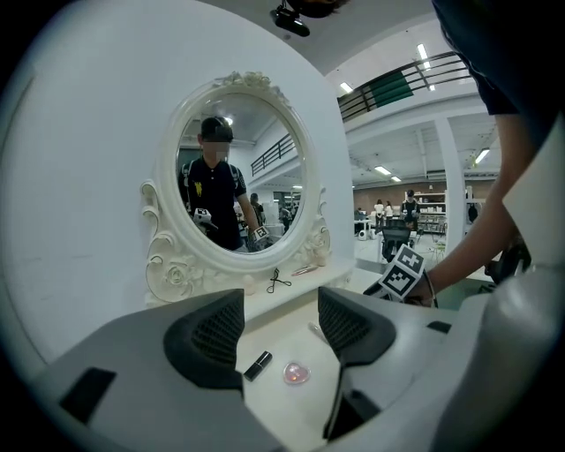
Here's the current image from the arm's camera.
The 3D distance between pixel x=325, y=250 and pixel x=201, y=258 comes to nineteen inches.
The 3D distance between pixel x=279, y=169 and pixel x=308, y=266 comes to sixteen inches.
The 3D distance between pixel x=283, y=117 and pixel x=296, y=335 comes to twenty-nine inches.
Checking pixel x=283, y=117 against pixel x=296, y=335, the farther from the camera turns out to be pixel x=283, y=117.
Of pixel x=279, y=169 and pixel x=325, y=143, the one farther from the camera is pixel x=325, y=143.
